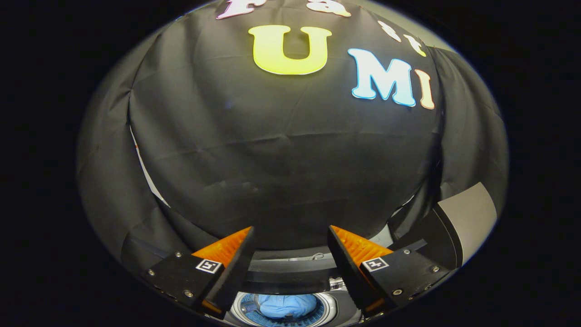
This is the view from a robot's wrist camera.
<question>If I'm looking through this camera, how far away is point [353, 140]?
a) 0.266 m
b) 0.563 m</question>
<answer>b</answer>
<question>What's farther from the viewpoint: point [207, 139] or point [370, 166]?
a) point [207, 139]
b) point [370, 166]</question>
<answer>b</answer>
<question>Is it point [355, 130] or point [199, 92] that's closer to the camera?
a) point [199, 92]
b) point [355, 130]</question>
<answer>a</answer>
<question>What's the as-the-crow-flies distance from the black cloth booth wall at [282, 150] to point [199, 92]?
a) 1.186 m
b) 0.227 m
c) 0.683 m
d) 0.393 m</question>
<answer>d</answer>
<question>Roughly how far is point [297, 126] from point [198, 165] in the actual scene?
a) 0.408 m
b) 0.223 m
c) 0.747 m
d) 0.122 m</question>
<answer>a</answer>
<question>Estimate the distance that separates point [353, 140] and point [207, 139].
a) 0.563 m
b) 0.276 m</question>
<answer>a</answer>
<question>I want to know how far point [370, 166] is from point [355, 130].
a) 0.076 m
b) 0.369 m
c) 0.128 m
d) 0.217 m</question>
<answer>d</answer>
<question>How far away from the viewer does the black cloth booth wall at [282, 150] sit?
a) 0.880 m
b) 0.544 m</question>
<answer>b</answer>
